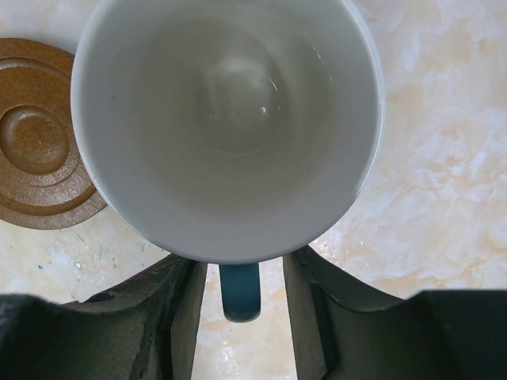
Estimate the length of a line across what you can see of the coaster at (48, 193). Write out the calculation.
Real span ≈ 10.6 cm
Edges: (53, 47), (53, 228)
Span in the image = 228 − 47 = 181 px
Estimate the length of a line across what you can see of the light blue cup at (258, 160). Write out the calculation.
Real span ≈ 7.8 cm
Edges: (84, 160), (372, 160)
Span in the image = 372 − 84 = 288 px
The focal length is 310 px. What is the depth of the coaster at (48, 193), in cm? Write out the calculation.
Depth = focal length × real span / span in the image = 310 × 10.6 / 181 = 18.2 cm
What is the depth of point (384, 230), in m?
0.211
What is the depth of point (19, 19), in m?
0.169
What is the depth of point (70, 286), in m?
0.217
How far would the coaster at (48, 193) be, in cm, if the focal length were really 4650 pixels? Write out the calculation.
Depth = focal length × real span / span in the image = 4650 × 10.6 / 181 = 272.3 cm
